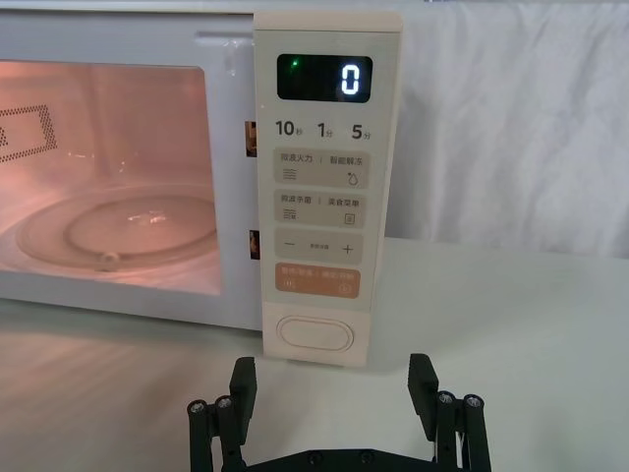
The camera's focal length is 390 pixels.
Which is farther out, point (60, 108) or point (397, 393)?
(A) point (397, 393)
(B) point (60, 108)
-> B
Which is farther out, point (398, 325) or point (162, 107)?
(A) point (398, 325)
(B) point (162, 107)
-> B
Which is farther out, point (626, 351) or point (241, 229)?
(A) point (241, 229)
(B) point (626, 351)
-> B
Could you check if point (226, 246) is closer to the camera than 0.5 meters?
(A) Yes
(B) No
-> A
